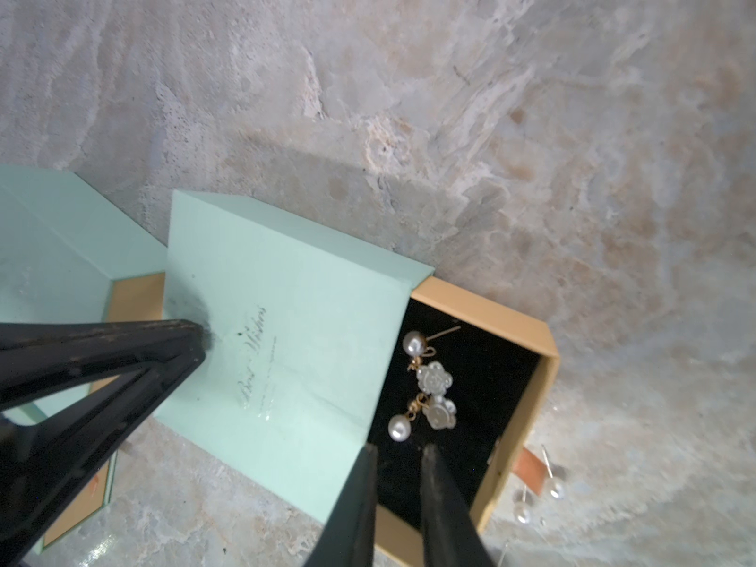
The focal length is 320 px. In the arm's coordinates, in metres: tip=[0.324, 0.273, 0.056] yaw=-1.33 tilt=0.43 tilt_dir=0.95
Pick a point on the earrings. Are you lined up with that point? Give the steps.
Earrings: at (430, 382)
Where the gripper would land: (420, 427)
Offset right in the image ≈ 0.003 m
Offset up in the image ≈ 0.017 m
Image right, in the arm's axes = (cos(yaw), sin(yaw)) = (cos(-1.33), sin(-1.33)) = (0.238, -0.971)
Image up, in the arm's axes = (-sin(yaw), cos(yaw)) = (0.971, 0.238)
Move = offset right * image right + offset up * image up = 0.003 * (0.238, -0.971) + 0.017 * (0.971, 0.238) = (0.017, 0.001) m
Goal = tip + move = (0.324, 0.273) + (0.017, 0.001) = (0.341, 0.274) m
Length of the move = sqrt(0.017^2 + 0.001^2) = 0.017 m
Lined up (within 0.02 m)? 0.017 < 0.02, so yes
